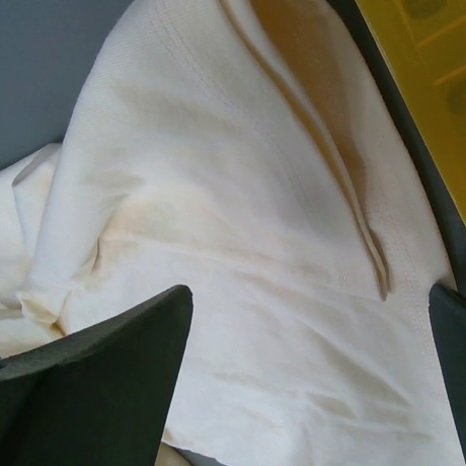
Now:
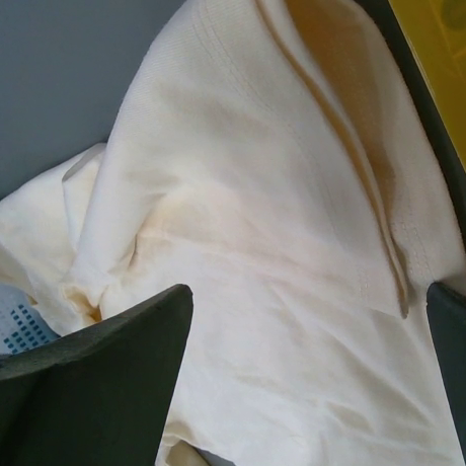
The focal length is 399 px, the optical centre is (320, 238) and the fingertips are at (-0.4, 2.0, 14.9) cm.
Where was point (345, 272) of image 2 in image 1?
[322, 261]
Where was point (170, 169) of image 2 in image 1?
[132, 170]
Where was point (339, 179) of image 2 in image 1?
[311, 173]
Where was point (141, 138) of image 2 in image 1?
[98, 139]
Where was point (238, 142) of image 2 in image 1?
[203, 140]
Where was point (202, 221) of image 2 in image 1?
[169, 220]
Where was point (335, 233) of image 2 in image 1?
[311, 225]
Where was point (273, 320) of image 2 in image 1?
[248, 315]
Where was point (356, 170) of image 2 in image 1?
[327, 163]
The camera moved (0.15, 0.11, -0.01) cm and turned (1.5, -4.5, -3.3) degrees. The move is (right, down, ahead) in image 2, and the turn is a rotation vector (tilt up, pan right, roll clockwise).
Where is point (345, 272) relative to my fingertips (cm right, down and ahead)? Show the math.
In image 1: (322, 261)
Lens distortion: small
With the camera's turn undone = (322, 261) rotated by (-1.5, 4.5, 3.3) degrees = (352, 273)
Shift in x = 352 - 345 = 7 px, too small to triangulate
Depth ≈ 16.4 cm
Right of the camera = (x - centre x) × depth / focal length = (345 - 320) × 16.4 / 399 = 1.0 cm
Down from the camera = (y - centre y) × depth / focal length = (272 - 238) × 16.4 / 399 = 1.4 cm
Offset = (right, down, depth) - fingertips = (1.0, 1.4, 16.4) - (-0.4, 2.0, 14.9) = (1.4, -0.6, 1.5) cm
Between the fingers? maybe
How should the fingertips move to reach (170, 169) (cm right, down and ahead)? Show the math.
In image 1: (132, 170)
Lens distortion: small
With the camera's turn undone = (132, 170) rotated by (-1.5, 4.5, 3.3) degrees = (173, 173)
Shift in y = 173 - 169 = 4 px, too small to triangulate
Depth ≈ 17.8 cm
Right of the camera = (x - centre x) × depth / focal length = (170 - 320) × 17.8 / 399 = -6.7 cm
Down from the camera = (y - centre y) × depth / focal length = (169 - 238) × 17.8 / 399 = -3.1 cm
Offset = (right, down, depth) - fingertips = (-6.7, -3.1, 17.8) - (-0.4, 2.0, 14.9) = (-6.3, -5.1, 2.9) cm
Between the fingers? no
